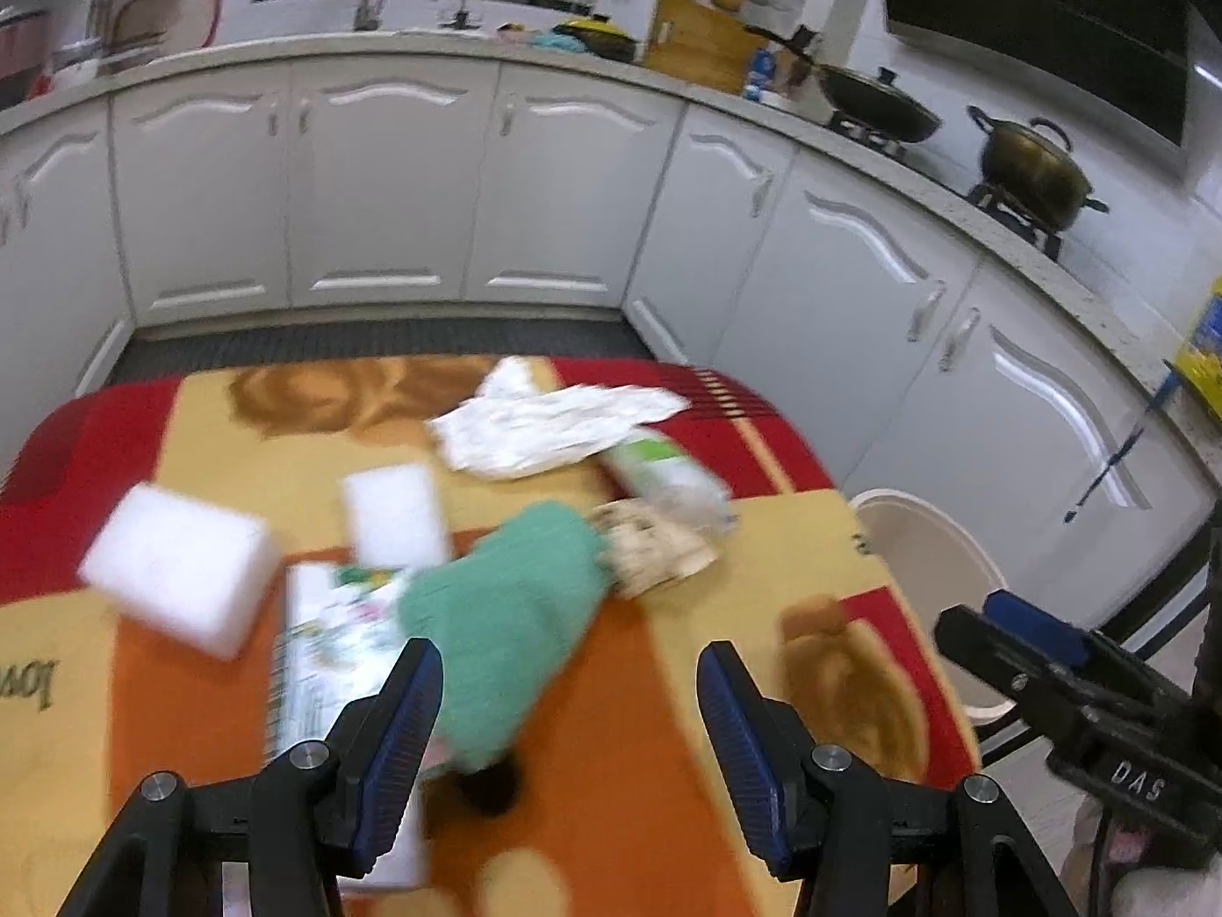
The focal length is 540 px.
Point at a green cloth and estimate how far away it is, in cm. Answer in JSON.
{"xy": [505, 613], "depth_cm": 16.5}
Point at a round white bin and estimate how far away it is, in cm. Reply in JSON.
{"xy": [938, 569], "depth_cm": 51.6}
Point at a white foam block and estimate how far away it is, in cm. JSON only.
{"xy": [183, 565], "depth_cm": 18.0}
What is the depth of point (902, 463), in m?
0.695
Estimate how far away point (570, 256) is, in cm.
128.6
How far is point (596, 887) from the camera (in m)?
0.167
